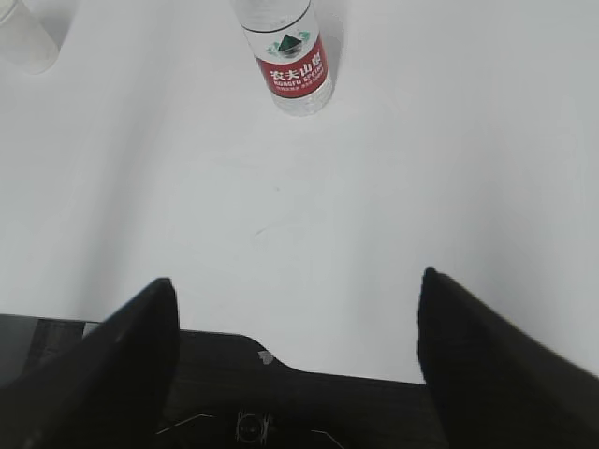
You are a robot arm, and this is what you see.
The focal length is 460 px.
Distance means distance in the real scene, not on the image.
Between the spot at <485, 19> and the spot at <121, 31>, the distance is 42.9 cm.
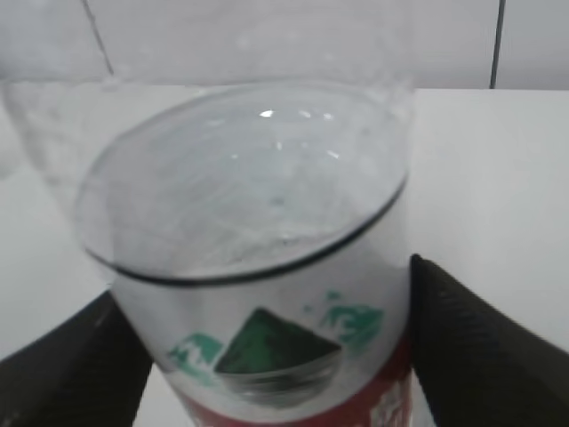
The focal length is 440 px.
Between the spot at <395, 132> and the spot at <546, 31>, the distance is 13.3 cm.
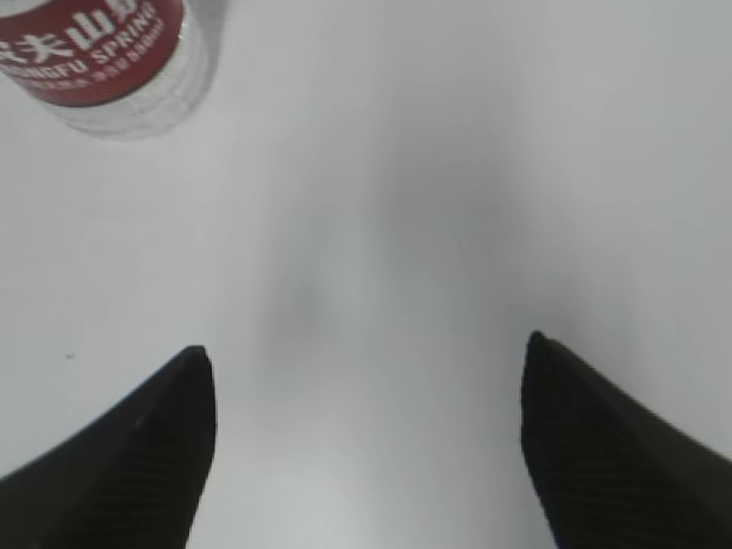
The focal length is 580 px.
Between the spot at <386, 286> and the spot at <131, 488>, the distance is 15.2 cm.
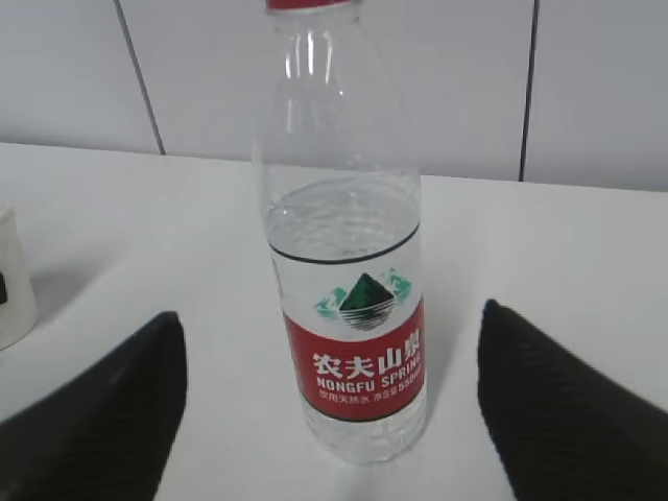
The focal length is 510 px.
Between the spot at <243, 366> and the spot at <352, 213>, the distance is 16.8 cm.
